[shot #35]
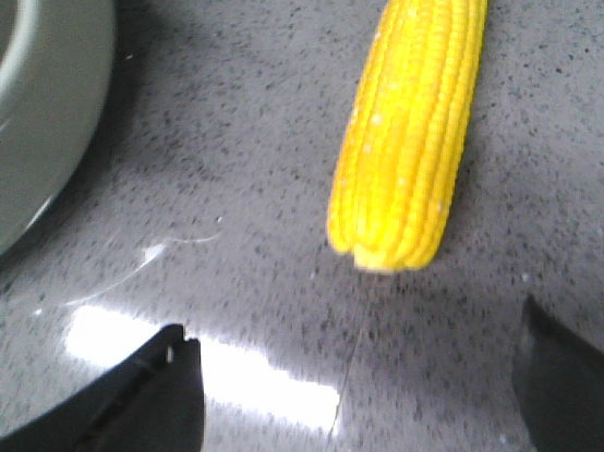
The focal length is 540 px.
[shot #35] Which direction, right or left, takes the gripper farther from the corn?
Left.

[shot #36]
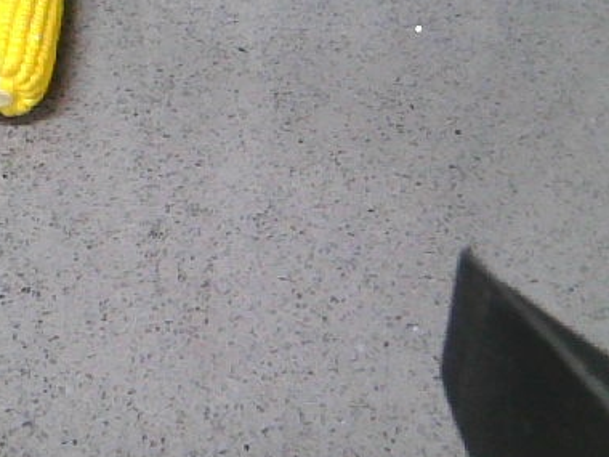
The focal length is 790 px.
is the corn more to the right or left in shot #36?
Left.

